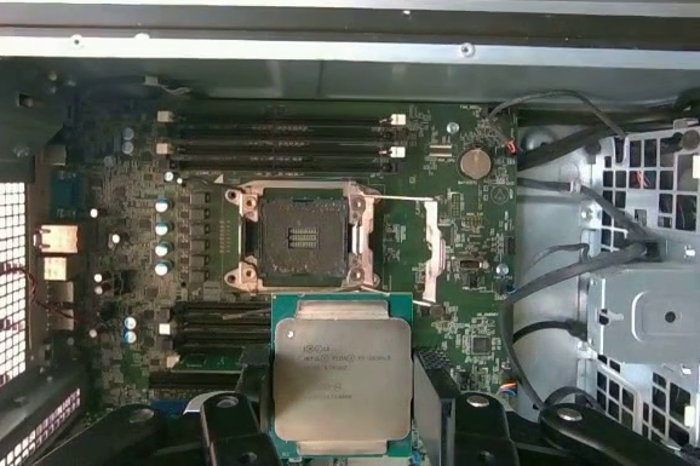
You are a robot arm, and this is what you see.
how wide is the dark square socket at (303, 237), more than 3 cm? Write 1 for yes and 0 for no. 1
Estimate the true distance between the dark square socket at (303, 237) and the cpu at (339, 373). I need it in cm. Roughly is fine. around 18 cm
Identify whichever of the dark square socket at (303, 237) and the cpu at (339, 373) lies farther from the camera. the dark square socket
